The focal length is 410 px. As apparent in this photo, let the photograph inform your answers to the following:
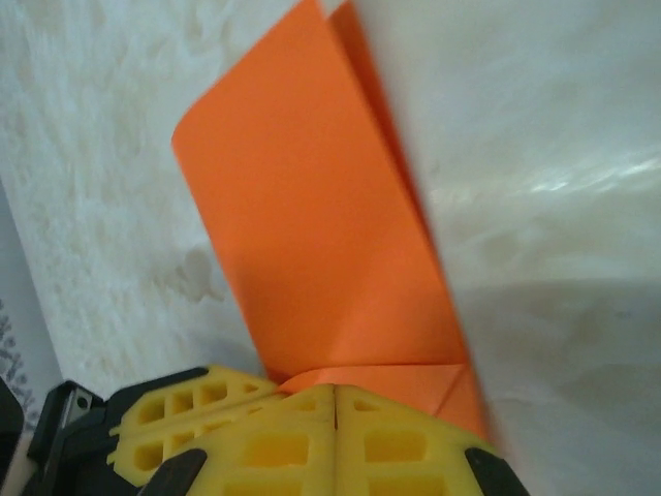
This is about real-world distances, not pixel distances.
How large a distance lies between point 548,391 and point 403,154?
0.07 meters

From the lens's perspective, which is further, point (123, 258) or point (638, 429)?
point (123, 258)

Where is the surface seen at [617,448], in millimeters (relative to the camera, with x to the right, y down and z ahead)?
(60, 41, 84)

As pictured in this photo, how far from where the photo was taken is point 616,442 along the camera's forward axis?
0.08m

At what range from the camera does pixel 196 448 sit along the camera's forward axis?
64 mm

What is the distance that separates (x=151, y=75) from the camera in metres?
0.18

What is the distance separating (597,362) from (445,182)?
5.0 centimetres

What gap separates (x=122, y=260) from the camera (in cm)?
27.6

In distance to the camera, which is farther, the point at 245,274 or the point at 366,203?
the point at 245,274

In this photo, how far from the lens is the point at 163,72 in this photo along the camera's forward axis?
17.7 cm

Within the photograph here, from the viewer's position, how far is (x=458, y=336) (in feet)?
0.34

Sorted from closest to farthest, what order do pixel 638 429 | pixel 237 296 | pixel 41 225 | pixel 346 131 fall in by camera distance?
1. pixel 638 429
2. pixel 346 131
3. pixel 237 296
4. pixel 41 225

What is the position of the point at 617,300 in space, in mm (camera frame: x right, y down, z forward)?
(55, 9, 78)

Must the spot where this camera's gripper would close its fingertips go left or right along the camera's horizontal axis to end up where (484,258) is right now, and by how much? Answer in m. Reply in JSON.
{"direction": "right", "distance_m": 0.035}

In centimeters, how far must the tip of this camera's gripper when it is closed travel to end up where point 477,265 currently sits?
4.7

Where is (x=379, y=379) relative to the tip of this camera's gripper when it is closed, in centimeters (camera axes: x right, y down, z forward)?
(1.5, 0.4, 3.3)

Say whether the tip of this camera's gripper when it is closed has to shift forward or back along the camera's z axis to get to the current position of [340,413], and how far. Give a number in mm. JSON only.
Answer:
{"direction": "back", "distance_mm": 18}

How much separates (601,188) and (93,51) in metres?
0.26

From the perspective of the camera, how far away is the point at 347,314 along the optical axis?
12.9 centimetres

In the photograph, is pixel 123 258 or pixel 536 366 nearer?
pixel 536 366

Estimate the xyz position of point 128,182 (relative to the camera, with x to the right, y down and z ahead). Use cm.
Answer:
(-11.7, -4.1, 23.4)

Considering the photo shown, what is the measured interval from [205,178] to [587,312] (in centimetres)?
13.4

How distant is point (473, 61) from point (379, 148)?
3.0cm

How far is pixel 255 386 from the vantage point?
158mm

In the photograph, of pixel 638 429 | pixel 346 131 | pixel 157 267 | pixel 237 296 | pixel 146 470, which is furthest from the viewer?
pixel 157 267

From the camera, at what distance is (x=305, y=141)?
0.12 metres

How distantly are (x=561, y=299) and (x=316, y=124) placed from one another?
7.7cm
